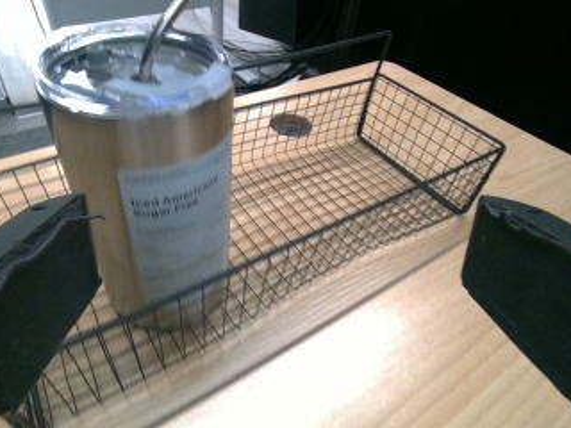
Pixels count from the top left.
The surface at <475, 409> sits 0.246m from the camera.
The surface at <457, 136> sits 0.468m from the camera.
The surface at <143, 280> sits 0.217m from the camera.
